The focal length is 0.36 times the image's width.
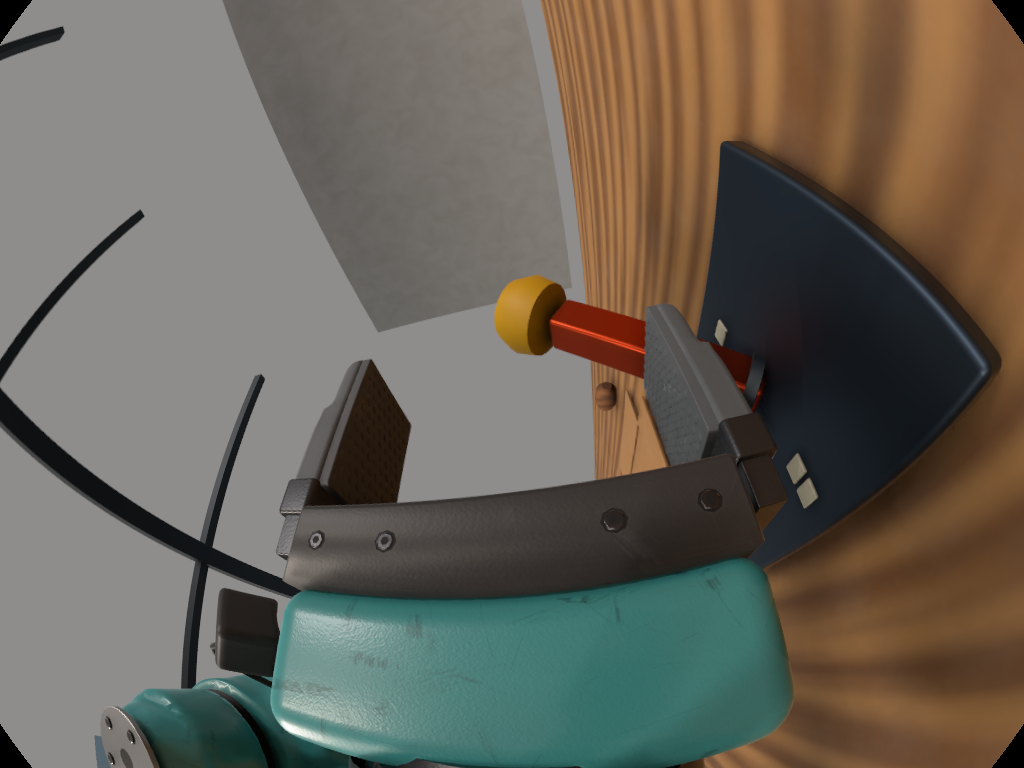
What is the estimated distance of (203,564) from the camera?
2.322m

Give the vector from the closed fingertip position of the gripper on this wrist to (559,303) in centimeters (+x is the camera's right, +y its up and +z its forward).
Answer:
(2.2, 3.4, 3.9)

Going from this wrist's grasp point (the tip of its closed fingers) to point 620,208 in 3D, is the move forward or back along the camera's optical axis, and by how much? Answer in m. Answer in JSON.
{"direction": "forward", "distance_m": 0.162}

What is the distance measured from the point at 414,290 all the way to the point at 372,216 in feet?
6.116

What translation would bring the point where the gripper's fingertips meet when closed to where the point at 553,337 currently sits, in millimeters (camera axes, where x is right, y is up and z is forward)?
(18, 17, 35)

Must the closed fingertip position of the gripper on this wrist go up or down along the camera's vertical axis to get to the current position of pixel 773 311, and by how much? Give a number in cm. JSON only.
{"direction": "up", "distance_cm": 2.1}

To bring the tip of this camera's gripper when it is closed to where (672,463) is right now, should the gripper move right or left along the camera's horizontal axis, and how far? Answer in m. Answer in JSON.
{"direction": "right", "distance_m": 0.051}

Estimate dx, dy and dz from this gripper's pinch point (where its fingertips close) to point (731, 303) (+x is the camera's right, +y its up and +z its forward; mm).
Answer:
(91, 30, 3)

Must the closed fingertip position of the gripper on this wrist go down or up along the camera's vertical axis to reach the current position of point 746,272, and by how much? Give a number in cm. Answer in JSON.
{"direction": "up", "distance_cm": 3.8}

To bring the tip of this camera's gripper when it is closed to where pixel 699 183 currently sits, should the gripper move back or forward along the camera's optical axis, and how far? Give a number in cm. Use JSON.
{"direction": "forward", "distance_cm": 1.8}

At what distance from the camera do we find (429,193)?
5.863 m

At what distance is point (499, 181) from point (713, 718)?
6.830 metres

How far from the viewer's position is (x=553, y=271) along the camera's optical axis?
7386 millimetres

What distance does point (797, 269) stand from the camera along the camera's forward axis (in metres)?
0.086

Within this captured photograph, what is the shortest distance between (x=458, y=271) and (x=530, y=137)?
9.912 ft

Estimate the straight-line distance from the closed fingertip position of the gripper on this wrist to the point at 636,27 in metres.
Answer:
0.211

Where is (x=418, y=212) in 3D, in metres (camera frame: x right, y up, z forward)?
(-1.705, 3.127, 6.117)

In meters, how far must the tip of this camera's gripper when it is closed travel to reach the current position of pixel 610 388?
0.403

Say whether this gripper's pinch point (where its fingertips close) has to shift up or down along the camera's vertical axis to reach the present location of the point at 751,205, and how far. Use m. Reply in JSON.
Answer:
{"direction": "up", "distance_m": 0.058}

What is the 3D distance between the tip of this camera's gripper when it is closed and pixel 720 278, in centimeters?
9.9
